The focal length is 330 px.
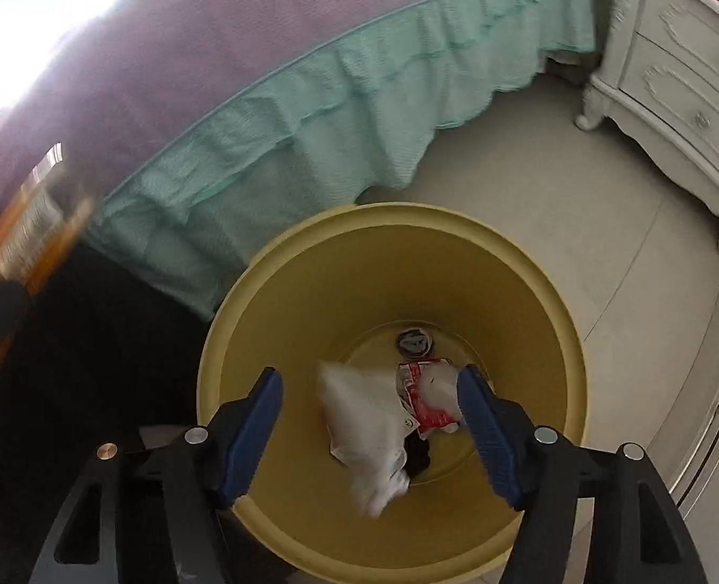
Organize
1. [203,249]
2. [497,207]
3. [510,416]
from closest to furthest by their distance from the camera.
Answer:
[510,416]
[203,249]
[497,207]

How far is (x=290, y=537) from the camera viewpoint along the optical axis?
183 millimetres

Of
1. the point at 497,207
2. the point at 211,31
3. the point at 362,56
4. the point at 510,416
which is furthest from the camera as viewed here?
the point at 497,207

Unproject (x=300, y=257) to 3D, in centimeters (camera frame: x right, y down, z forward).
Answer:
(-4.9, -2.8, 26.7)

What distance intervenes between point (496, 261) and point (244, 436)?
0.211 metres

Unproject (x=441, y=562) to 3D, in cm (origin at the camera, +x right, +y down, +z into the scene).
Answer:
(5.5, 18.5, 16.0)

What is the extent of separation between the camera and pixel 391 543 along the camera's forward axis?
217 mm

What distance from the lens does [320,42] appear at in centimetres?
23.5

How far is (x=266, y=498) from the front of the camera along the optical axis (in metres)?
0.216

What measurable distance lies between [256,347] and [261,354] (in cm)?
1.1

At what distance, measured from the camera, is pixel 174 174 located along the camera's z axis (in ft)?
0.799

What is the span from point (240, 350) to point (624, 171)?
757 mm

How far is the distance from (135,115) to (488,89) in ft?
1.547

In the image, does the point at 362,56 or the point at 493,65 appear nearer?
the point at 362,56

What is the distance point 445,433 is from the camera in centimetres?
41.1

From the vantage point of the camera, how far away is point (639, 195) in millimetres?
461

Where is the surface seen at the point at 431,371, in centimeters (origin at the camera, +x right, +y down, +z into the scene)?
(9.7, 10.7, 42.3)

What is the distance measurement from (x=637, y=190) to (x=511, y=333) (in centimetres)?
52.7

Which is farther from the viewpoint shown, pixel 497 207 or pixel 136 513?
pixel 497 207

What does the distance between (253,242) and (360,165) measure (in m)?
0.166

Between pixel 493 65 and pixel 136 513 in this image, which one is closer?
pixel 136 513

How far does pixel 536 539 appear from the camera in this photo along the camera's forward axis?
0.043 meters

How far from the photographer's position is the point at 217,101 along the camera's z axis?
0.738 ft
